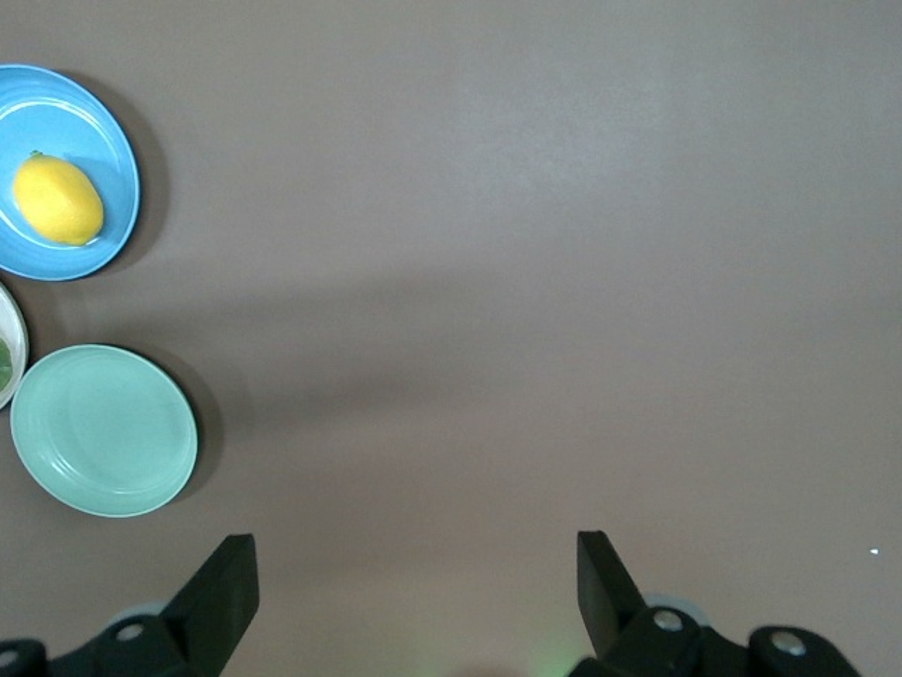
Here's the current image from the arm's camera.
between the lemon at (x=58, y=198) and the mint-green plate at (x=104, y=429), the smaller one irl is the lemon.
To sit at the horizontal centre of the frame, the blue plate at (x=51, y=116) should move right.
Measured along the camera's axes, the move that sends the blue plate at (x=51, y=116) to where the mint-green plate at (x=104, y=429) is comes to 0.5 centimeters to the right, 31.4 centimeters down and 7.2 centimeters forward.
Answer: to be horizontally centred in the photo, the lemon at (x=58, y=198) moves right.
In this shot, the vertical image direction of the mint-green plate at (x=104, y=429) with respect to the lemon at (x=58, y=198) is down.
